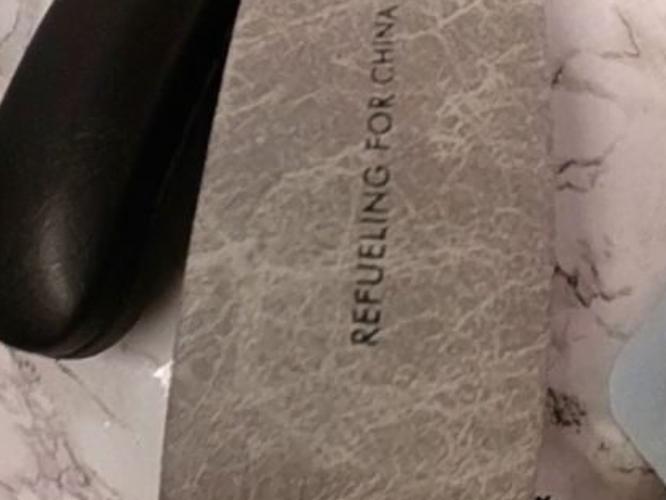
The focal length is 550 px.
[INFO] depth of the spot at pixel (264, 299) (inches): 3.7
[INFO] the black case near (99, 159) camera depth (inches): 4.3
[INFO] farther from viewpoint the spot at pixel (240, 300) vs the spot at pixel (38, 37): spot at pixel (38, 37)
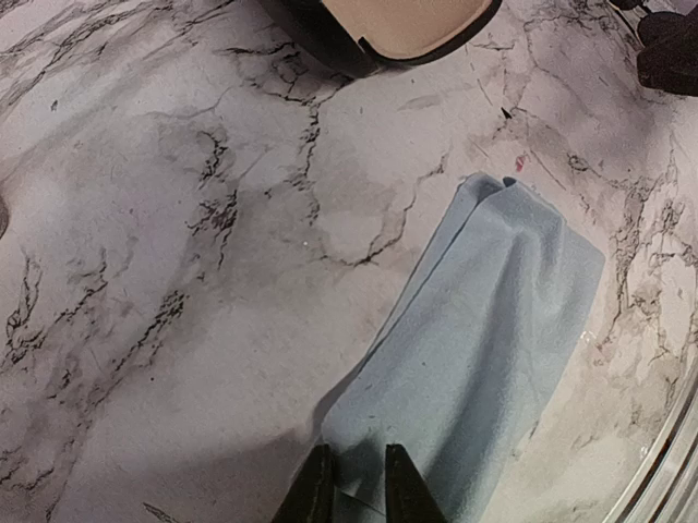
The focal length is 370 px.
[INFO] depth of the spot at pixel (556, 453) (inches): 4.4
[INFO] the pale blue cloth near (491, 327) camera depth (inches): 4.4
[INFO] farther from viewpoint the spot at pixel (532, 324) vs the spot at pixel (52, 369): spot at pixel (532, 324)
